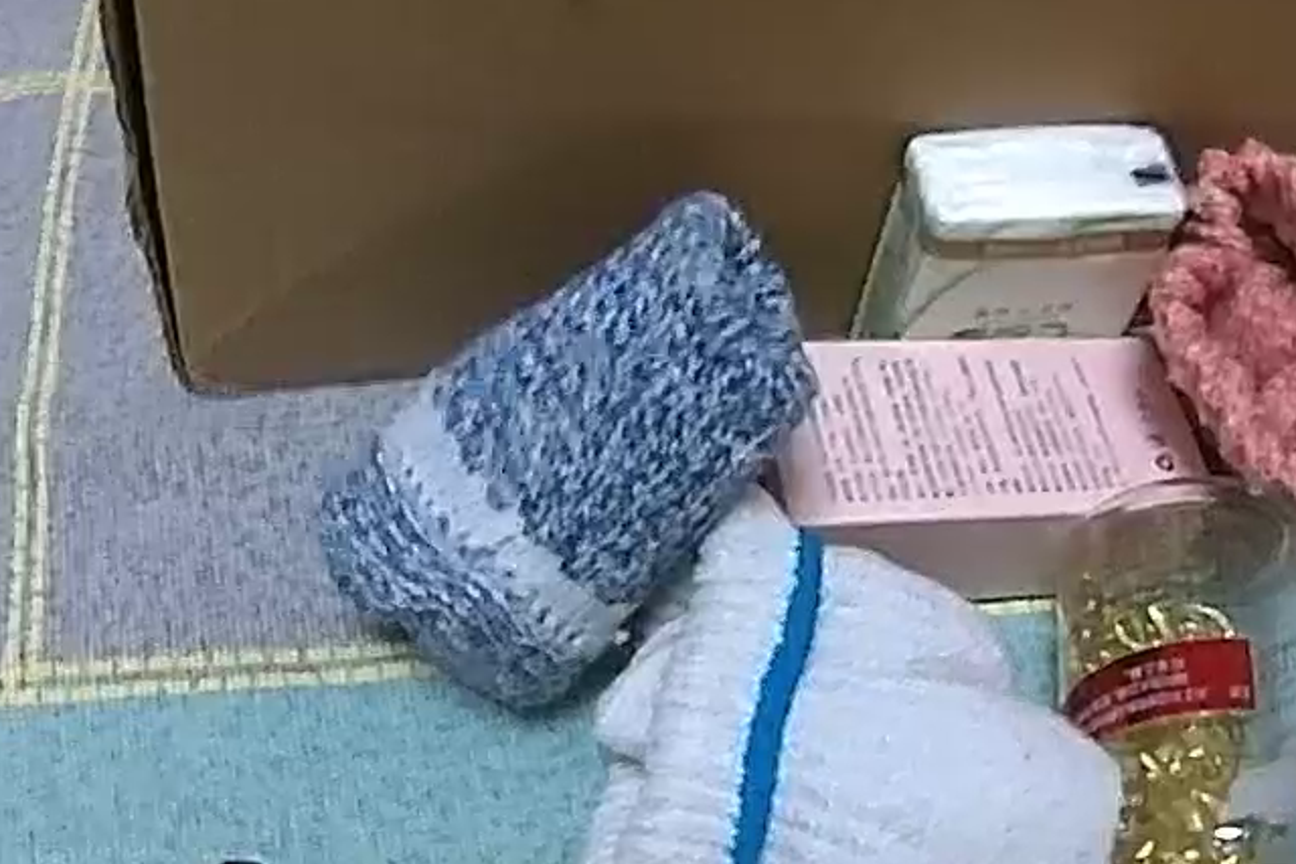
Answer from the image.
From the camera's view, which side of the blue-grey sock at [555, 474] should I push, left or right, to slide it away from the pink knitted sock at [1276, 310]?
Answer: right
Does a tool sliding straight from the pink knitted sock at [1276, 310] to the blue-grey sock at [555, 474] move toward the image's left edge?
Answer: yes
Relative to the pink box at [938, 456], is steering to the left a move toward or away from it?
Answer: away from
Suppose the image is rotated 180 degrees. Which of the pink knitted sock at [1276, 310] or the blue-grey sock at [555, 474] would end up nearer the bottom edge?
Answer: the pink knitted sock
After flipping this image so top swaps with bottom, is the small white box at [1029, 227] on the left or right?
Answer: right
